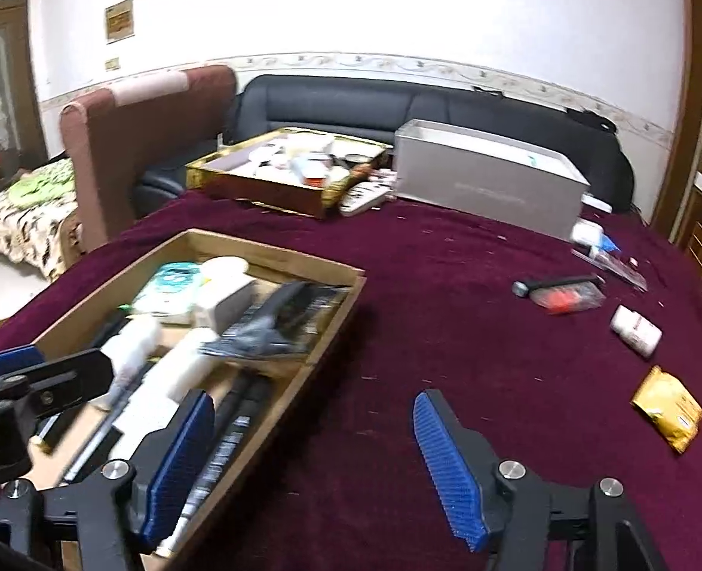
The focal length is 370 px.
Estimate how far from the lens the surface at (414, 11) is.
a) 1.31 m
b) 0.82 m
a) 1.31 m
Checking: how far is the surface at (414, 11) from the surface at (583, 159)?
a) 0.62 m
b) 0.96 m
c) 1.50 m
b) 0.96 m
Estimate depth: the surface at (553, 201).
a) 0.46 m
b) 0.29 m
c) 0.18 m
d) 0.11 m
a) 0.46 m
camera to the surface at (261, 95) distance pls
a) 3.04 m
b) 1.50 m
b) 1.50 m
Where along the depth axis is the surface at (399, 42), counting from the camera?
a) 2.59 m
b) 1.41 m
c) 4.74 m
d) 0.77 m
b) 1.41 m
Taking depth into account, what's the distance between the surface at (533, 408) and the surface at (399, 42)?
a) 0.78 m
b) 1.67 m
b) 1.67 m
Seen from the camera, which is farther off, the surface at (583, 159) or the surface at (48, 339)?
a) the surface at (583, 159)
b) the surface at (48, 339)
a) the surface at (583, 159)
